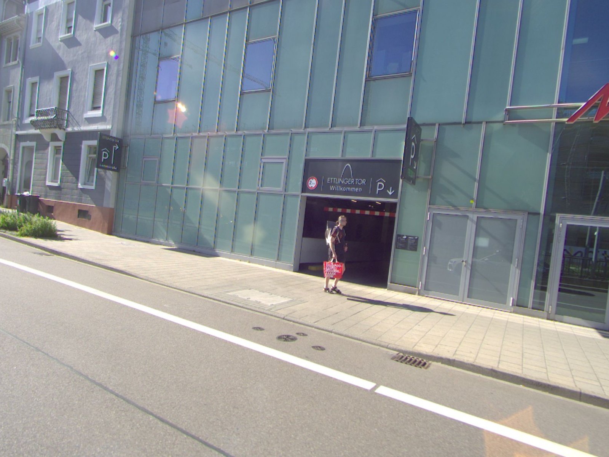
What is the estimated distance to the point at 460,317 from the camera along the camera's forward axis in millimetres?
8289

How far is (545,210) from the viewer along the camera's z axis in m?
9.10

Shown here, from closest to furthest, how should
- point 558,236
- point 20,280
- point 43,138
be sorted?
1. point 20,280
2. point 558,236
3. point 43,138

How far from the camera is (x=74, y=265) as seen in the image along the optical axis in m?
9.81

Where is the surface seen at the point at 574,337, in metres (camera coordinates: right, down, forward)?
(5.36, 2.08, 7.53)

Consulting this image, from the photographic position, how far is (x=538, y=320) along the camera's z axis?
8.86 m

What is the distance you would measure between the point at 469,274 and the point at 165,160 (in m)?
12.7

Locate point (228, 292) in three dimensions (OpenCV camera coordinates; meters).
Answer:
(-1.74, 1.42, 8.55)

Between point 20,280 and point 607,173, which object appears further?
point 607,173

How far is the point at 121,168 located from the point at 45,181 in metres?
6.65

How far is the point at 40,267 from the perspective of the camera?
8.75 metres

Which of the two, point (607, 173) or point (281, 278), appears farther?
point (281, 278)

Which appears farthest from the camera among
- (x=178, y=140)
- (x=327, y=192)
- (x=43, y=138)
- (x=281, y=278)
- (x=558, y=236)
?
(x=43, y=138)

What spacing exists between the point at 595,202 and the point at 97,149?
19.7 m

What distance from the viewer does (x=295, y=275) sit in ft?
38.8

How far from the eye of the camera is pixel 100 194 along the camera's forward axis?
18119 mm

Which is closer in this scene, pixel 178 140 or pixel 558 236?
pixel 558 236

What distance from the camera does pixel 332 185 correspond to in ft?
39.3

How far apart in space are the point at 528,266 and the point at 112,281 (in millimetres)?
9837

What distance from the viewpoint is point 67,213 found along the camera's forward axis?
19.5 m

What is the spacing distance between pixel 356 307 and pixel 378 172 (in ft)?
14.9

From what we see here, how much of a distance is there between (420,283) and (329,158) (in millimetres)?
4660

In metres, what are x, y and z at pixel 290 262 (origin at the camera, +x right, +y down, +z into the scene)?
(-0.46, 1.12, 12.67)
